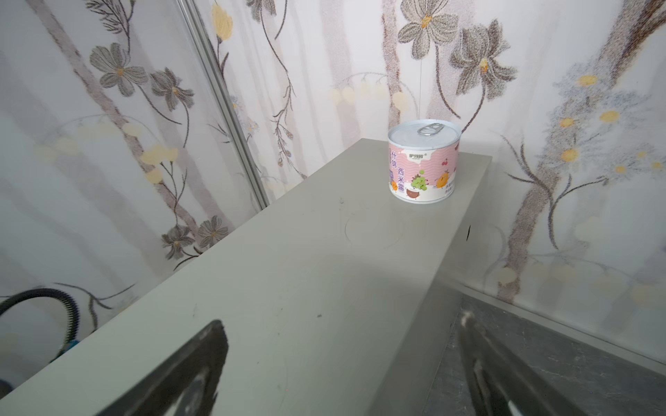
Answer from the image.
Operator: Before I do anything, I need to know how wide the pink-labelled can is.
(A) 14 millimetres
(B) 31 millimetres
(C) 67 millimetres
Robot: C
